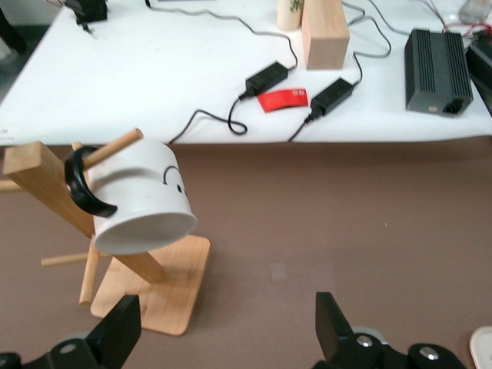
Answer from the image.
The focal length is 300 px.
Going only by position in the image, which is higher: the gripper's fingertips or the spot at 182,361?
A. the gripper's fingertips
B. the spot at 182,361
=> A. the gripper's fingertips
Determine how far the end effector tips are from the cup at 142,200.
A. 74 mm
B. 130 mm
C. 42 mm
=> B. 130 mm
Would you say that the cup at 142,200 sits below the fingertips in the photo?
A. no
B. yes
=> A. no
